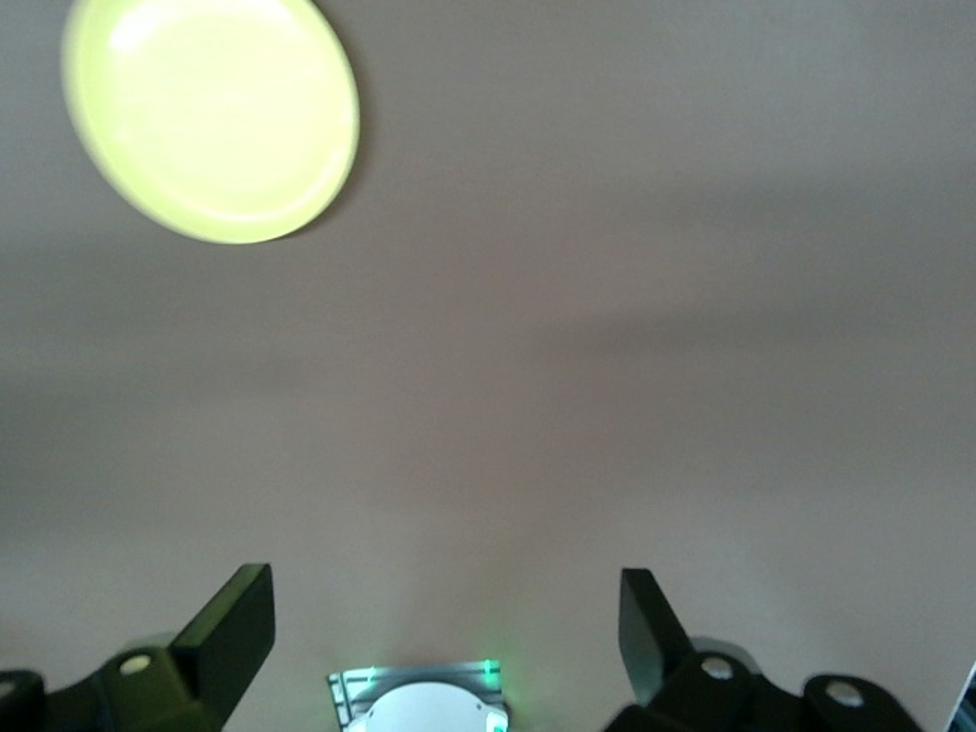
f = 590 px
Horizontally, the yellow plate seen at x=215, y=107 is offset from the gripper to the left.
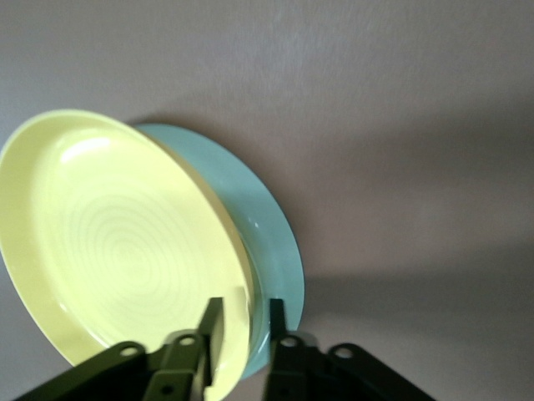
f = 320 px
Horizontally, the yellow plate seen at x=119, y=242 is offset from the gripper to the left.
